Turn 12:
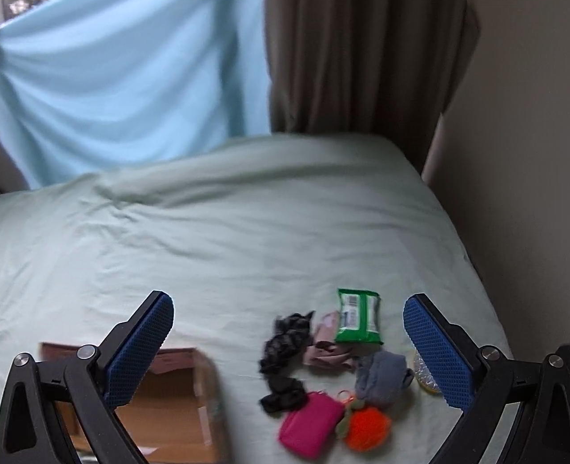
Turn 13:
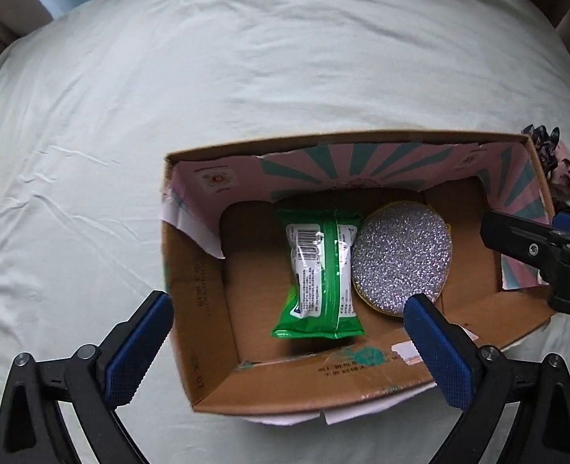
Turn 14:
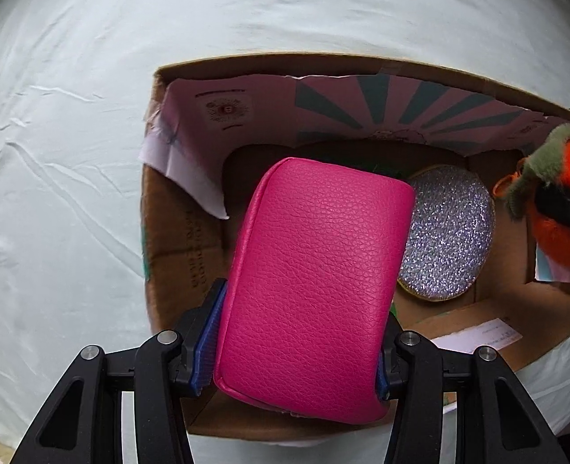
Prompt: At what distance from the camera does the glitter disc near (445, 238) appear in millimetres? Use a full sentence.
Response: Relative to the camera, the glitter disc near (445, 238) sits at a depth of 177 millimetres.

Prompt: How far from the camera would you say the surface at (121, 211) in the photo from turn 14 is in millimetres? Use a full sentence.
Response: Looking through the camera, the surface at (121, 211) in the photo from turn 14 is about 187 millimetres away.

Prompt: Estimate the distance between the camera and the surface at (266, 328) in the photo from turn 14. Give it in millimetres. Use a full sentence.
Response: The surface at (266, 328) in the photo from turn 14 appears at a camera distance of 84 millimetres.

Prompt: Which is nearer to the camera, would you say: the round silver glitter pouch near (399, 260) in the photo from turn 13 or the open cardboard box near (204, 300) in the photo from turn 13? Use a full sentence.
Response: The round silver glitter pouch near (399, 260) in the photo from turn 13 and the open cardboard box near (204, 300) in the photo from turn 13 differ in depth, and the closer of them is the open cardboard box.

